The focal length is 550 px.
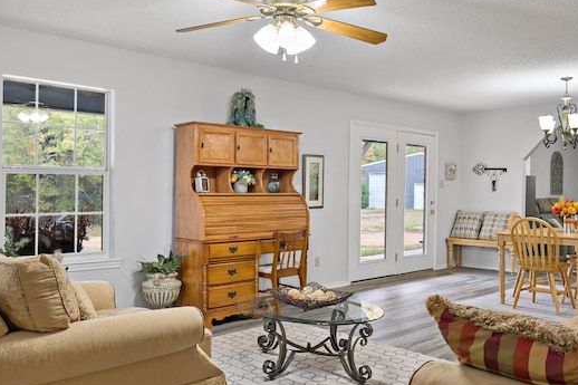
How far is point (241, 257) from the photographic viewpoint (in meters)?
4.95

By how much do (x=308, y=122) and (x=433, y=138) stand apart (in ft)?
8.32

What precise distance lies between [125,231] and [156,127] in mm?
977

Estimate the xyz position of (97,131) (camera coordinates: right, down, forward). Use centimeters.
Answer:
(-166, -53, 481)

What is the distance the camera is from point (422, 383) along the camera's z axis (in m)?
1.69

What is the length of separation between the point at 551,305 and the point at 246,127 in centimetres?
363

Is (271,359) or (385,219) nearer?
(271,359)

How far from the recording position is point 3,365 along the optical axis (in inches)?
81.4

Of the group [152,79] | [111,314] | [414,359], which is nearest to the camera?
[111,314]

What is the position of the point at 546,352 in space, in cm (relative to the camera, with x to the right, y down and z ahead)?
(70, 44, 146)

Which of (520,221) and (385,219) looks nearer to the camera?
(520,221)

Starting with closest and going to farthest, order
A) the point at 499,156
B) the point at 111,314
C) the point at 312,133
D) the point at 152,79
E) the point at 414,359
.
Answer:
the point at 111,314 → the point at 414,359 → the point at 152,79 → the point at 312,133 → the point at 499,156

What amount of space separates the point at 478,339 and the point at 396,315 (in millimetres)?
3666

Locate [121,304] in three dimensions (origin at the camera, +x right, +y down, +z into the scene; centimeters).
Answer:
(-146, 97, 485)

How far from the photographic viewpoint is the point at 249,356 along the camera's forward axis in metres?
3.93

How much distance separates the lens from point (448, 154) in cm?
824

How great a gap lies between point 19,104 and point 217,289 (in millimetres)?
2176

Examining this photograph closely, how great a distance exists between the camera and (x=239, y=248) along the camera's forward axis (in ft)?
16.1

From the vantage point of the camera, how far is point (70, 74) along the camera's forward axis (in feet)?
14.9

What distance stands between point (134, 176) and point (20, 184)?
2.96 ft

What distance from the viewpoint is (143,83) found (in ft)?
16.3

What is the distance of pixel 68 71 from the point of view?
179 inches

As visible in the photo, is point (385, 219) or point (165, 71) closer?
point (165, 71)
